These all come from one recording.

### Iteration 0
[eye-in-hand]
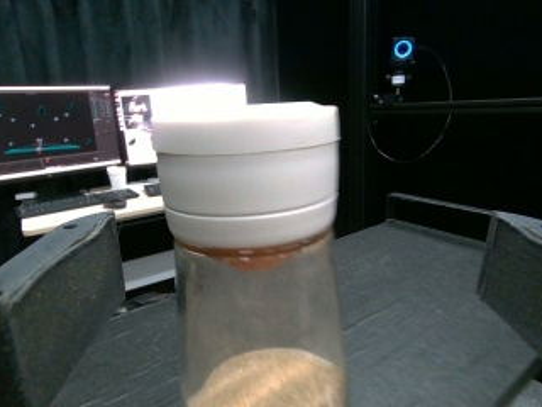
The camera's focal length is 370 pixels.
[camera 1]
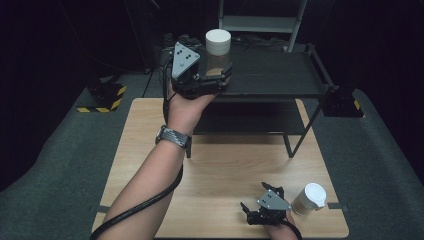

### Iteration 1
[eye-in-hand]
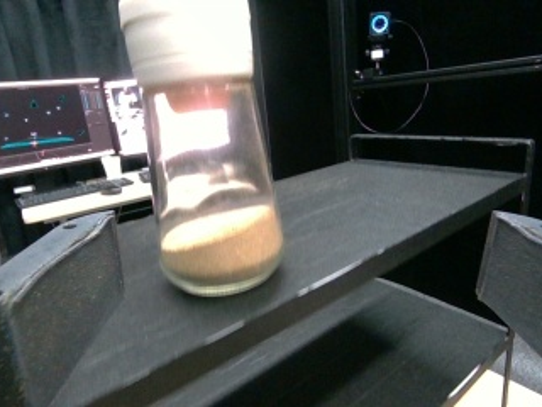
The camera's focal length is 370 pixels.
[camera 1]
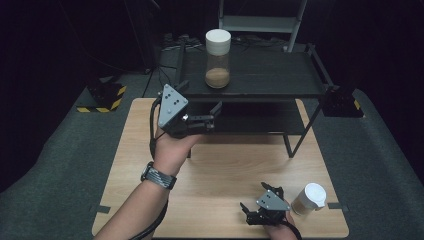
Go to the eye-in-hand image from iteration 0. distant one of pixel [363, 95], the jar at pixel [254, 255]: pixel [363, 95]
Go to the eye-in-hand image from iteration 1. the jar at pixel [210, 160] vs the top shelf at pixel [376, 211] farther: the top shelf
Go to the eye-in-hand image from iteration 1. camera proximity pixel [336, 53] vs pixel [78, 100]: pixel [336, 53]
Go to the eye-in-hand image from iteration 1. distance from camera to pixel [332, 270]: 20 centimetres
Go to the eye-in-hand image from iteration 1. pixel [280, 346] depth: 37 centimetres
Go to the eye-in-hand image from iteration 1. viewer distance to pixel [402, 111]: 135 centimetres
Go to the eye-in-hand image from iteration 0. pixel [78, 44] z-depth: 184 centimetres
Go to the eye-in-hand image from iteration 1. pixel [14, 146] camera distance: 161 centimetres
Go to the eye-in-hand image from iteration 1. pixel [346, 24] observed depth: 136 centimetres
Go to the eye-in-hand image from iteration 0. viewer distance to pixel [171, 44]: 207 centimetres
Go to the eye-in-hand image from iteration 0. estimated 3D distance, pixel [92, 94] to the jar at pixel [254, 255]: 194 centimetres
